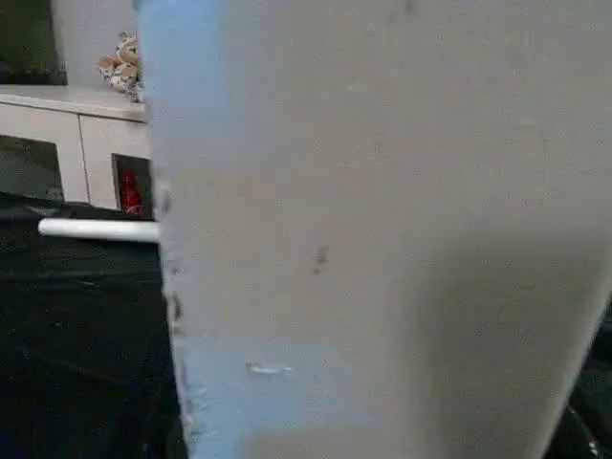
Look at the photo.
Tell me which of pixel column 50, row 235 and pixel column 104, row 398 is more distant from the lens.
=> pixel column 50, row 235
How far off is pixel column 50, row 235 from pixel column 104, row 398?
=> 33.0 centimeters
